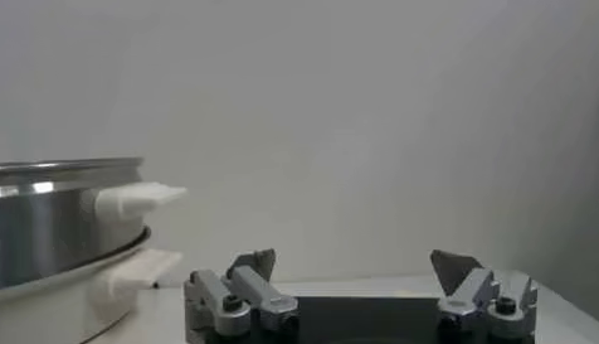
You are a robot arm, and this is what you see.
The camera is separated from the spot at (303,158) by 25.9 inches.
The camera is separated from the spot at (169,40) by 24.3 inches.
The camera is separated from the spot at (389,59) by 25.0 inches.
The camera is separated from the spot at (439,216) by 25.9 inches.
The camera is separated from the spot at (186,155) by 25.5 inches.
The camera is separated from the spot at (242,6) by 24.1 inches.
